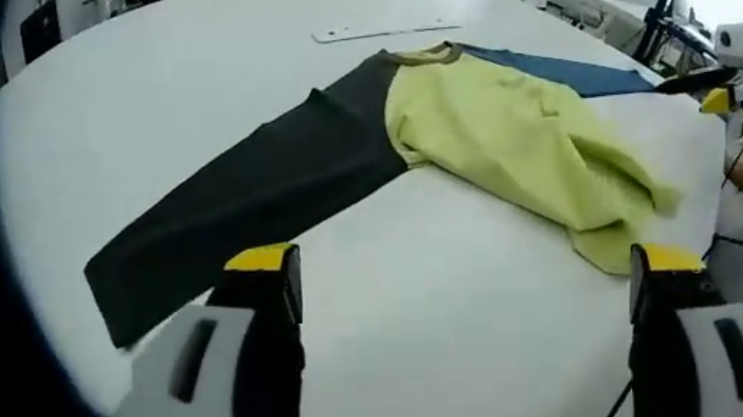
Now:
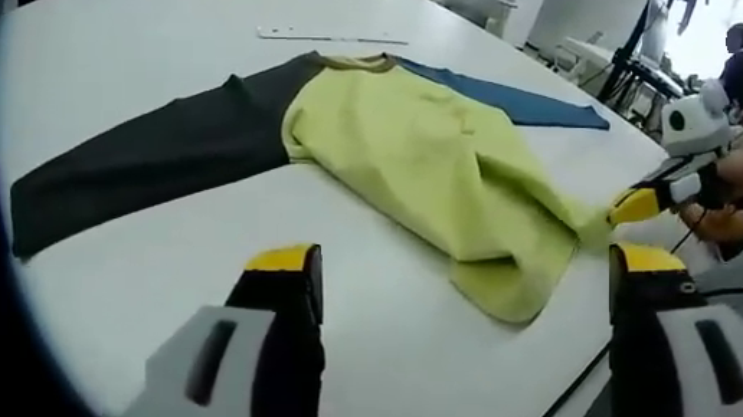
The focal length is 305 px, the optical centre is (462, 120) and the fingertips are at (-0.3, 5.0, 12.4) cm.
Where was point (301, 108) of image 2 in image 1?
[403, 113]
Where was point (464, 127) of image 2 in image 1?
[544, 108]
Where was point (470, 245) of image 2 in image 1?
[587, 217]
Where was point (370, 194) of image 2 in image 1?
[498, 189]
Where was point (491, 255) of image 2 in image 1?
[605, 222]
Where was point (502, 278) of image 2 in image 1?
[613, 239]
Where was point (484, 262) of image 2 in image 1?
[599, 229]
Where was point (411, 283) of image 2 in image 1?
[541, 258]
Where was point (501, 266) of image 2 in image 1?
[611, 230]
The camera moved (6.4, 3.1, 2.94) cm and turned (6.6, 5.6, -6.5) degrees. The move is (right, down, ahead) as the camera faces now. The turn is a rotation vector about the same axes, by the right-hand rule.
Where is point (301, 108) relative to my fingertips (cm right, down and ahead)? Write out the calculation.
Same point in image 1: (403, 113)
Lens distortion: too large to triangulate
Depth ≈ 26.2 cm
Right of the camera ≈ -15.3 cm
Down from the camera ≈ -1.2 cm
Offset = (right, down, depth) − fingertips = (-15.3, -1.2, 26.2) − (-0.3, 5.0, 12.4) = (-15.0, -6.2, 13.8) cm
Is that point where the fingertips would close? no
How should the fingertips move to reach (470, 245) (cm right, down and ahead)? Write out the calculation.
Same point in image 1: (587, 217)
Lens distortion: too large to triangulate
Depth ≈ 19.1 cm
Right of the camera ≈ 0.5 cm
Down from the camera ≈ 8.3 cm
Offset = (right, down, depth) − fingertips = (0.5, 8.3, 19.1) − (-0.3, 5.0, 12.4) = (0.8, 3.3, 6.7) cm
Is that point where the fingertips would close? no
